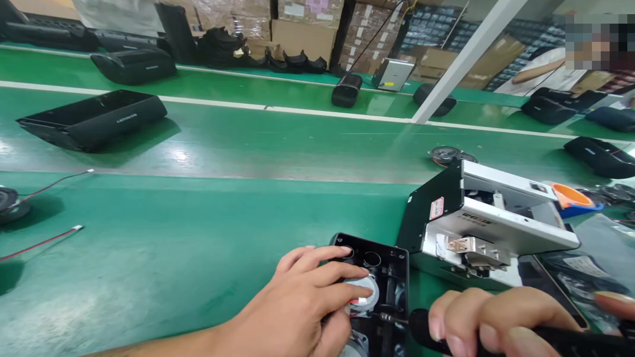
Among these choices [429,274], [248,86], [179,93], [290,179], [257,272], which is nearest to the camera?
[257,272]

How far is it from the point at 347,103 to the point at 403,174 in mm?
468

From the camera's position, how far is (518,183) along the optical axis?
0.828 ft

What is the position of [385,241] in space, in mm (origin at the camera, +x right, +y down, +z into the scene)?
(115, 142, 306)

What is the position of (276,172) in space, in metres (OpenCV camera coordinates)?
(-0.089, -0.015, 0.400)

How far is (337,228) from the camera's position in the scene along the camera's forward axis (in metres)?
0.314

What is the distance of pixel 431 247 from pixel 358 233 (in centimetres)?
11.1

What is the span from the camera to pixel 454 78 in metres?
0.580

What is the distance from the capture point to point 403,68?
91.0cm

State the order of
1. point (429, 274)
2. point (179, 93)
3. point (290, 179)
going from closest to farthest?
point (429, 274) < point (290, 179) < point (179, 93)

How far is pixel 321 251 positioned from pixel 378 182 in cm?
27.7

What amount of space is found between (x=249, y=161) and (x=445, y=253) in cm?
40.7

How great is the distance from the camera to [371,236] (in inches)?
12.17

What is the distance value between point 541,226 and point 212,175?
489 mm

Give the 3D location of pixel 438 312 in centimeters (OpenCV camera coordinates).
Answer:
(9.1, 13.3, 12.9)

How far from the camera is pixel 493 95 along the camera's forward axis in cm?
166.3

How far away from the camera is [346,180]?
412 mm

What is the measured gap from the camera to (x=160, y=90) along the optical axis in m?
0.741

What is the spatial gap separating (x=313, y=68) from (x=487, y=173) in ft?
3.552

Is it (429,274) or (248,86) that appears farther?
(248,86)

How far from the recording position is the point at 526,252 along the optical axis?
0.736 feet

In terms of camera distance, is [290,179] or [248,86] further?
[248,86]
